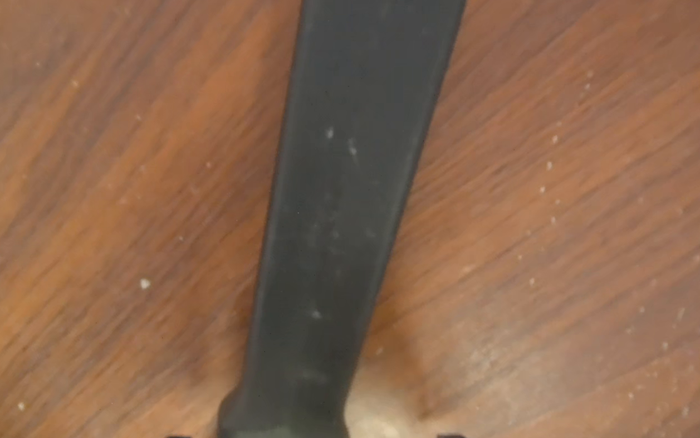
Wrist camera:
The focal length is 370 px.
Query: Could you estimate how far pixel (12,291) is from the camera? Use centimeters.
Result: 9.0 cm
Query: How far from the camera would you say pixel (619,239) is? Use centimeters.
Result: 11.0 cm
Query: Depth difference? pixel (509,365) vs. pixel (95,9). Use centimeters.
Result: 2.2 cm
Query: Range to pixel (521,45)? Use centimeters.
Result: 10.2 cm
